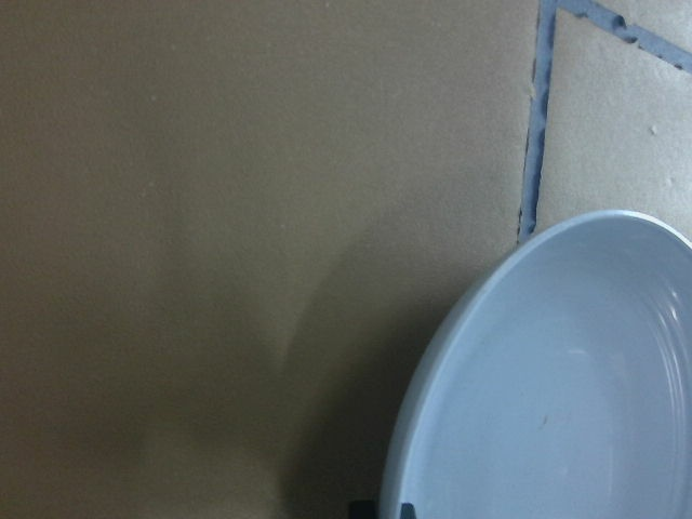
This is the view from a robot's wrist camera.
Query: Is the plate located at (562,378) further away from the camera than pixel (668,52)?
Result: No
